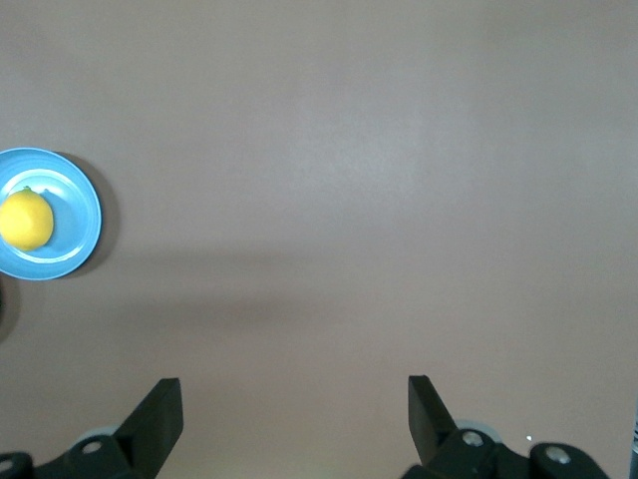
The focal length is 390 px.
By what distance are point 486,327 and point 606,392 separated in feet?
0.817

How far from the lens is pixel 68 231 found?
23.54 inches

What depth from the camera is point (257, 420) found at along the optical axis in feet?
2.125

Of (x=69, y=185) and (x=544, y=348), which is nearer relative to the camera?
(x=69, y=185)

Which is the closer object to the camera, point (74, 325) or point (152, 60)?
point (152, 60)

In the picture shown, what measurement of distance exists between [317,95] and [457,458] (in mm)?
568

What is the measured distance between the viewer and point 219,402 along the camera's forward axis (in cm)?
64.3

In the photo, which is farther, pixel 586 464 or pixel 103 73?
pixel 103 73

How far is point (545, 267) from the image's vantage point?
2.083 feet

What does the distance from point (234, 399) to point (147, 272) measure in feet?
0.834

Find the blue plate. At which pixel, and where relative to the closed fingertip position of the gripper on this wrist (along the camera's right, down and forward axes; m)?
[79,235], offset (-0.368, -0.069, 0.435)

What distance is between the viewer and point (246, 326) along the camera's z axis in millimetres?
631

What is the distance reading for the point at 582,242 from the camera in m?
0.632

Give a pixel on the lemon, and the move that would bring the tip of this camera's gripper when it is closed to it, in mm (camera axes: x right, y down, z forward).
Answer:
[25, 221], offset (-408, -88, 377)

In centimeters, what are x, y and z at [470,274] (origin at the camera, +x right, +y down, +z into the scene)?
(24.4, 5.6, 63.2)

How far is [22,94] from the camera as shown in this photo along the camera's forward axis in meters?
0.576

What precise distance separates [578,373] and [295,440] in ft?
1.641

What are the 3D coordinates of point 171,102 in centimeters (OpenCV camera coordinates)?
(-22.8, -21.1, 58.4)

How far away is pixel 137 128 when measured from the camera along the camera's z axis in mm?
587
